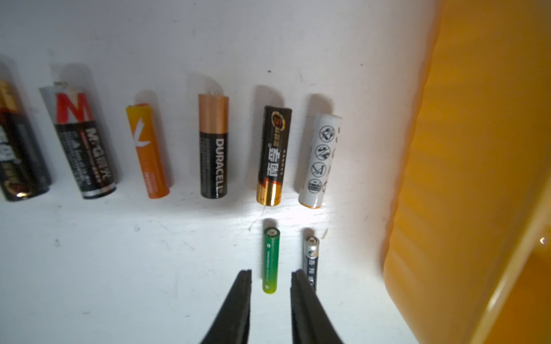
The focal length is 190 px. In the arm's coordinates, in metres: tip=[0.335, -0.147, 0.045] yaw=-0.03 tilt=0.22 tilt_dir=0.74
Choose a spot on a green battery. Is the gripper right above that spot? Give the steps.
Green battery: at (270, 232)
Going straight down, the gripper lands at: (267, 245)
Gap right in the image ≈ 0.003 m
Gap up in the image ≈ 0.006 m
Image right, in the arm's axes = (cos(yaw), sin(yaw)) = (cos(-0.03), sin(-0.03)) = (1.000, -0.030)
Image up, in the arm's axes = (-sin(yaw), cos(yaw)) = (0.030, 1.000)
Move = gap right × image right + gap up × image up = 0.003 × (1.000, -0.030) + 0.006 × (0.030, 1.000) = (0.003, 0.006) m
New position = tip + move = (0.335, -0.147) + (0.003, 0.006) = (0.338, -0.141) m
Distance to move = √(0.003² + 0.006²) = 0.007 m
Lined up (within 0.02 m)? 0.007 < 0.02, so yes
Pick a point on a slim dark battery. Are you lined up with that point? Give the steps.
Slim dark battery: at (213, 103)
Going straight down, the gripper lands at: (267, 245)
Gap right in the image ≈ -0.023 m
Gap up in the image ≈ 0.077 m
Image right, in the arm's axes = (cos(yaw), sin(yaw)) = (cos(-0.03), sin(-0.03)) = (1.000, -0.030)
Image up, in the arm's axes = (-sin(yaw), cos(yaw)) = (0.030, 1.000)
Move = gap right × image right + gap up × image up = -0.023 × (1.000, -0.030) + 0.077 × (0.030, 1.000) = (-0.021, 0.078) m
New position = tip + move = (0.335, -0.147) + (-0.021, 0.078) = (0.314, -0.069) m
Distance to move = √((-0.021)² + 0.078²) = 0.081 m
Lined up (within 0.02 m)? 0.081 ≥ 0.02, so no
